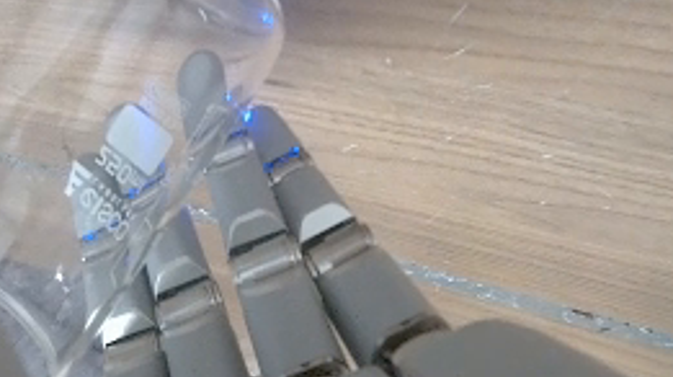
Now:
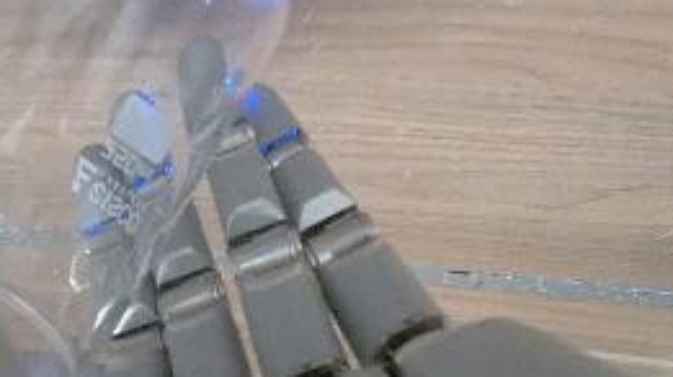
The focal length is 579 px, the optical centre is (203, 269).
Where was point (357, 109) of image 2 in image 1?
[496, 125]
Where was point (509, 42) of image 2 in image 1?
out of view
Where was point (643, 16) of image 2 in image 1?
out of view
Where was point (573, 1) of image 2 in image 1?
out of view
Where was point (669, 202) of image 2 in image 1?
out of view
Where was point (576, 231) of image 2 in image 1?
out of view
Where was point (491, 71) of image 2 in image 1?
out of view
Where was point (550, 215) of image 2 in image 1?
out of view
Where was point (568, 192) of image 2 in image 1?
out of view
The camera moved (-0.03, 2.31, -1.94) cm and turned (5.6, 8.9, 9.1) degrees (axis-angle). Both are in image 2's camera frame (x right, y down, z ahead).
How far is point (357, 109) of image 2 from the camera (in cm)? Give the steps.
Match in image 1: (496, 125)
Lens distortion: small, but non-square pixels can throw off triangulation
Depth by eye ≈ 25.5 cm
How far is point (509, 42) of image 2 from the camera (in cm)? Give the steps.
Match in image 1: out of view, so can't triangulate
Depth by eye ≈ 21.6 cm
